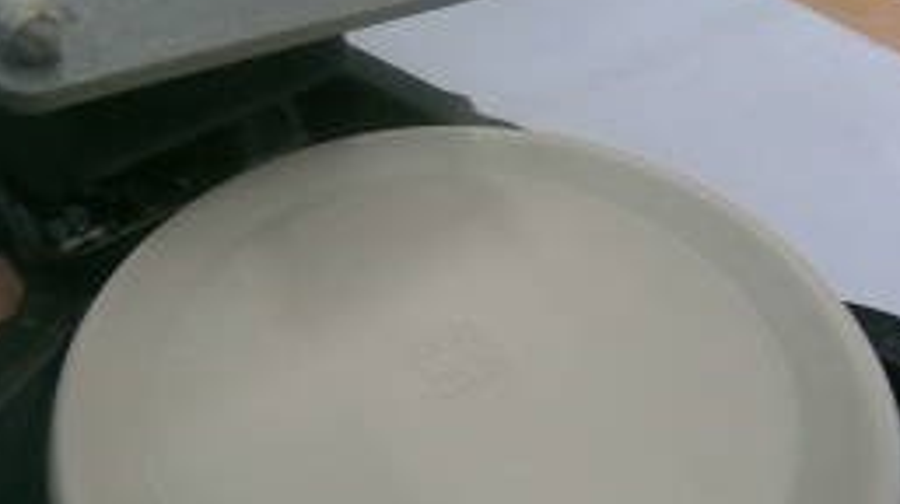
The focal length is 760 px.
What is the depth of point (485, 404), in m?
0.073
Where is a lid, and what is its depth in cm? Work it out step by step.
Location: (478, 435)
Edges: (54, 418), (894, 418)
Apparent size = 894 - 54 = 840 px
True size ~ 7.8 cm
Depth = focal length * true size / apparent size = 760 * 7.8 / 840 = 7.1 cm
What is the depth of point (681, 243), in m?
0.086
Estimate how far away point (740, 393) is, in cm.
7.3
